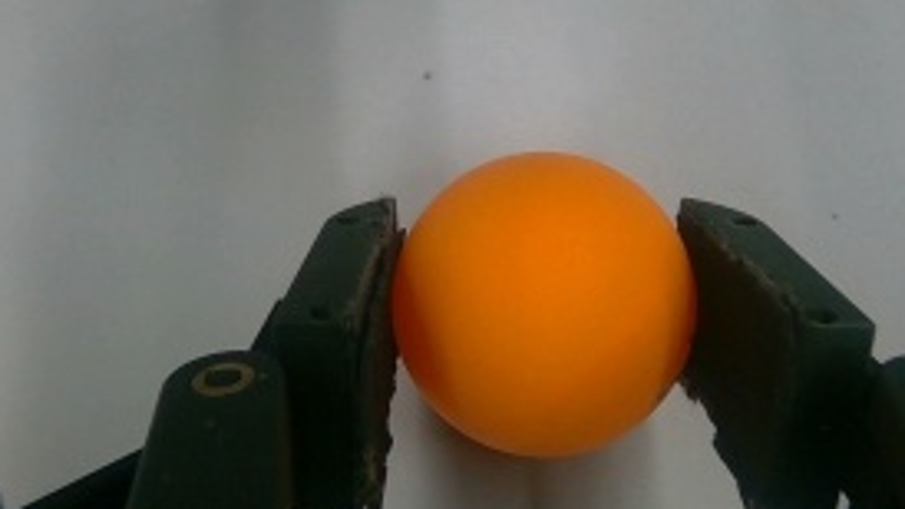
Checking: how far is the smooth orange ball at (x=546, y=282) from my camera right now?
It's roughly 7.6 centimeters from the lens.

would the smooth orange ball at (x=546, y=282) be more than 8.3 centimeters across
No

